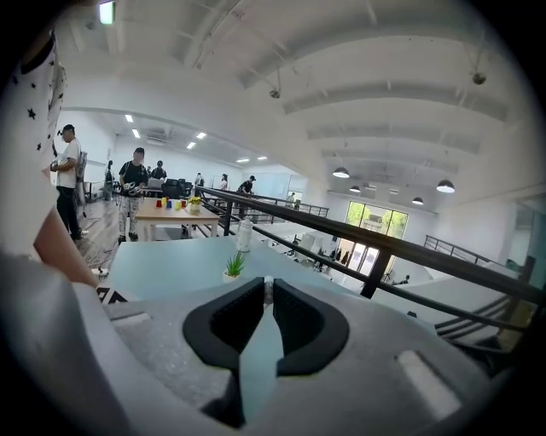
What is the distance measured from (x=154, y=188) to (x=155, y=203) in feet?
8.810

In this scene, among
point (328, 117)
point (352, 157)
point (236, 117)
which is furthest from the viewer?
point (352, 157)

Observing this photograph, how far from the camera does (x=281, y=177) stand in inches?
208.08

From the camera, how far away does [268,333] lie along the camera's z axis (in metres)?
0.259

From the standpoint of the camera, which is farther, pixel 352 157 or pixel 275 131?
pixel 352 157

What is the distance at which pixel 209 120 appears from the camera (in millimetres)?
2231

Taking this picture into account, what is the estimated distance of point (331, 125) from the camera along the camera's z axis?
3.216 meters

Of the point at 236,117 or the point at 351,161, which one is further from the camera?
the point at 351,161

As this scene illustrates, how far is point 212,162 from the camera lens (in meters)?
5.573

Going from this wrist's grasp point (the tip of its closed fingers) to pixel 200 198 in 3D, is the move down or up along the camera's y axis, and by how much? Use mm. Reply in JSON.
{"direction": "up", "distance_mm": 251}

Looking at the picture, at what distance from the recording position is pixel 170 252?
1.643 ft

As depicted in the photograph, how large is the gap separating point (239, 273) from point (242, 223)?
31.0 centimetres

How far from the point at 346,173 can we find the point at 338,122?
1514 millimetres

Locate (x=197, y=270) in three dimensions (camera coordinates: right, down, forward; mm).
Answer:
(-279, 217, 447)

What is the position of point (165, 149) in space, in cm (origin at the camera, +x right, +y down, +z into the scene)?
(-466.2, -296.2, 450.8)

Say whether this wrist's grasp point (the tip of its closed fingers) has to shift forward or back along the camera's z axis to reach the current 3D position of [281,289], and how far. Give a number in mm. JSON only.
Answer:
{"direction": "back", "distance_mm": 21}

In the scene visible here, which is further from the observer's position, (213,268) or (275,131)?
(275,131)

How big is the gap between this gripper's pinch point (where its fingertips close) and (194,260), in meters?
0.531

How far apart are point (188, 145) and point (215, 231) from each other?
229.59 inches

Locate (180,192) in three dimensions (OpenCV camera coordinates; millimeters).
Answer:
(-2378, -624, 3059)

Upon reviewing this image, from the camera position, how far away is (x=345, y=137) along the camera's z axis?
10.887 ft

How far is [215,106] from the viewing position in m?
2.180

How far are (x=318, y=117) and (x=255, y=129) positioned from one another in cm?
186.9

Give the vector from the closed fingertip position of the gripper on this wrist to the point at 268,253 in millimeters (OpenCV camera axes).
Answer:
(3, 168, 621)

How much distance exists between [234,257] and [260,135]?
350.9cm

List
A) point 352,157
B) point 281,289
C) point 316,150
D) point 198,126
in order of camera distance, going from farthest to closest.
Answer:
point 316,150
point 352,157
point 198,126
point 281,289

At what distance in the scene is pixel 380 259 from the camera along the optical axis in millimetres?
478
